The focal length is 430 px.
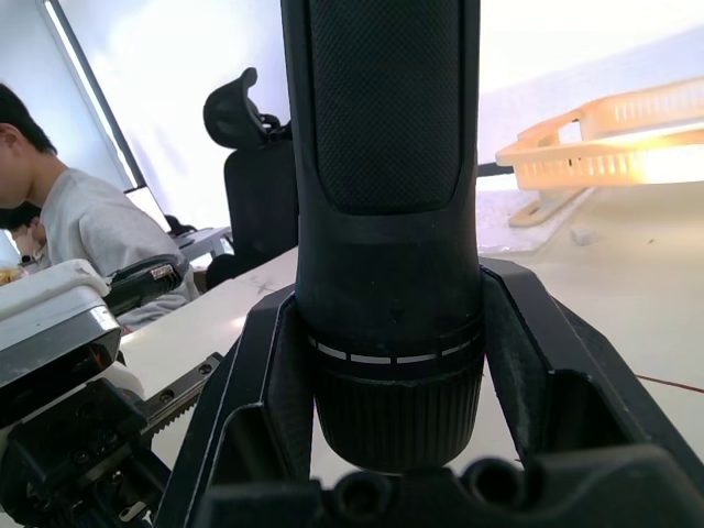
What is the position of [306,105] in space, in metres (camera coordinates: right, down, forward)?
(-0.007, -0.024, 0.067)

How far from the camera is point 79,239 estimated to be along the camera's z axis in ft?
2.962

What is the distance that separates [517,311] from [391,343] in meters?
0.022

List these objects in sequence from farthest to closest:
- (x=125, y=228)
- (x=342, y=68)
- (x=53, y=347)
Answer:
1. (x=125, y=228)
2. (x=53, y=347)
3. (x=342, y=68)

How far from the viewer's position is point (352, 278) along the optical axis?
0.074 metres

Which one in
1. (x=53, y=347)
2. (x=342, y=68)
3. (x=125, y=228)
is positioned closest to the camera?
(x=342, y=68)

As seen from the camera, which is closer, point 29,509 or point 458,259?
point 458,259

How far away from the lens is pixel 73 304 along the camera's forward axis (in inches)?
5.05

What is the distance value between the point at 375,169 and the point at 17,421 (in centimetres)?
14.6

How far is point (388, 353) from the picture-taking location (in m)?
0.077

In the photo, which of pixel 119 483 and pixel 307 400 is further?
pixel 119 483

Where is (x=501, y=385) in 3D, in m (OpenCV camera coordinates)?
(0.027, 0.022, 0.077)

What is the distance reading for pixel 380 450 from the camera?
0.286 ft

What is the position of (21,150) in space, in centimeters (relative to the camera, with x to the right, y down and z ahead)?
(-69.9, -23.5, 89.9)

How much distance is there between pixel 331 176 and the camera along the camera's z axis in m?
0.069

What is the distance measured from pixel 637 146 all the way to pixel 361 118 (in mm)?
372

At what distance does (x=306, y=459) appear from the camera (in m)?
0.075

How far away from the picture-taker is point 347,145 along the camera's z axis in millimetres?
67

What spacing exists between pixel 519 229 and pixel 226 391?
18.19 inches

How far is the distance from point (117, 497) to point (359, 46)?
15.8 centimetres

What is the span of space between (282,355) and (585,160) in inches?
15.66

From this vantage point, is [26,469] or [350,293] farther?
[26,469]

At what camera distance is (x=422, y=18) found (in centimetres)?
6.1
